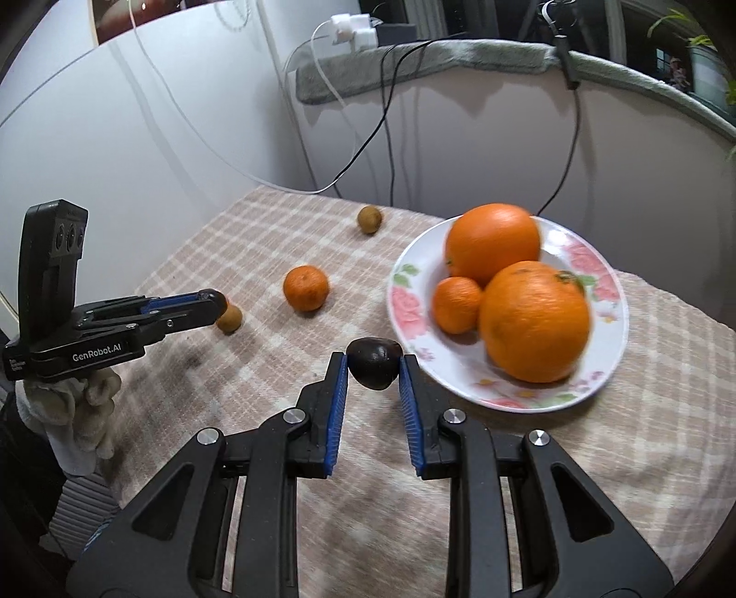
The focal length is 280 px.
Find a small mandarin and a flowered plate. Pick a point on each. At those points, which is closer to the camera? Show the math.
Small mandarin: pixel (457, 305), depth: about 17.0 cm
Flowered plate: pixel (400, 295), depth: about 19.6 cm
Depths: 17.0 < 19.6
Closer to the camera: small mandarin
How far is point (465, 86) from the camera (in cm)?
28.8
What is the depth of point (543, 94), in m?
0.235
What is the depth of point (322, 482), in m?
0.141
